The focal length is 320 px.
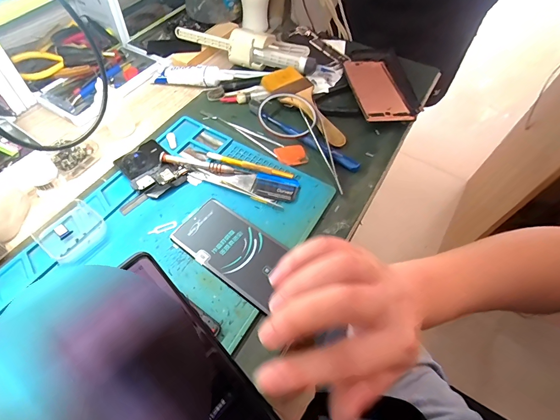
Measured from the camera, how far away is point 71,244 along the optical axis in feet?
1.10

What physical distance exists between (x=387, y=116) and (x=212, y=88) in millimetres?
267

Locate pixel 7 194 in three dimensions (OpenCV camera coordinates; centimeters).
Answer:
(-32.3, -1.8, 35.7)

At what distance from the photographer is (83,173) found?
1.315ft

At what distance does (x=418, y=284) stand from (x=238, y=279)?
165 mm

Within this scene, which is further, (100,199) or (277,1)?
(277,1)

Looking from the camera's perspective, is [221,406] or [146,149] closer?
[221,406]

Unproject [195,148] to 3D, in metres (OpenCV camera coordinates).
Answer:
(-0.116, -0.083, 0.433)

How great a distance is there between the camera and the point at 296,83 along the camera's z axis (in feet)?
1.65

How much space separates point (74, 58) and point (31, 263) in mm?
343

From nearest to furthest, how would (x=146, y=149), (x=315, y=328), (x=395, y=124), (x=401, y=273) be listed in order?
(x=315, y=328)
(x=401, y=273)
(x=146, y=149)
(x=395, y=124)

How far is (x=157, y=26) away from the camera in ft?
2.02

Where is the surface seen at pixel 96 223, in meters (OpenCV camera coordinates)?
(-0.209, 0.016, 0.352)

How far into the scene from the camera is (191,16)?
60.5cm

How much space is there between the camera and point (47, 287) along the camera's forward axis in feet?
1.01

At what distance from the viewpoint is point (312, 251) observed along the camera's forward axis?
0.669 feet

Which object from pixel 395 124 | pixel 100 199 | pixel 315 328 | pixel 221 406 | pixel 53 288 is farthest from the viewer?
pixel 395 124

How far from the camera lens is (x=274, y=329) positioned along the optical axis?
0.17m

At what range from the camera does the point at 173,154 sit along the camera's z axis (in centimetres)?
42.4

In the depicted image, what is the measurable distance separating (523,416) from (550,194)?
0.71 meters

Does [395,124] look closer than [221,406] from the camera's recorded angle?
No

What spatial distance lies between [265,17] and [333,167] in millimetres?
372

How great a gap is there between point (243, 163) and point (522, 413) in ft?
4.21
